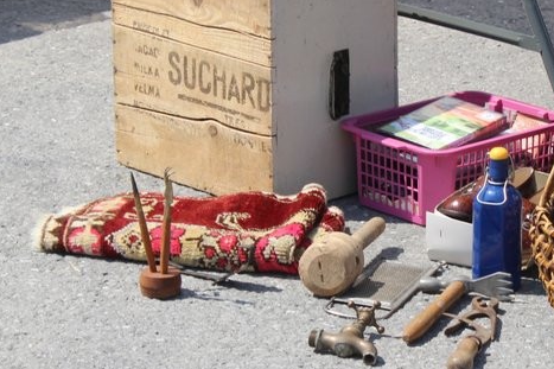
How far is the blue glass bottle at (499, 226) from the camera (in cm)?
390.2
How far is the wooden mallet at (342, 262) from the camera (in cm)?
385.5
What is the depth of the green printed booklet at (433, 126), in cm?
439.5
